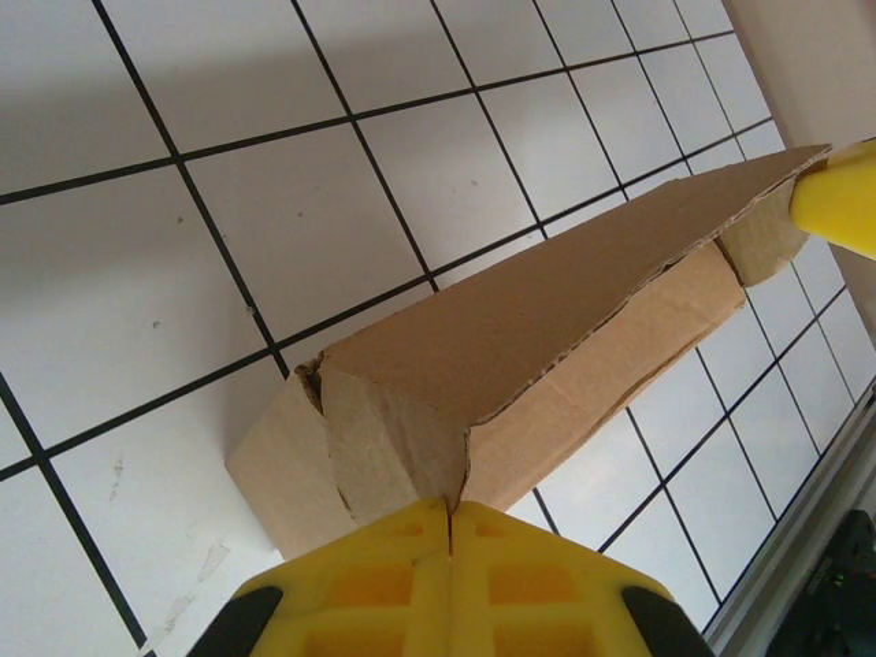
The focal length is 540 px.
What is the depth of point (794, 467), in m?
0.47
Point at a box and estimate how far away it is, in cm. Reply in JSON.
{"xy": [460, 397], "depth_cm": 8.3}
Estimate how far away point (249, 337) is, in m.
0.26
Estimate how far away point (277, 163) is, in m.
0.28
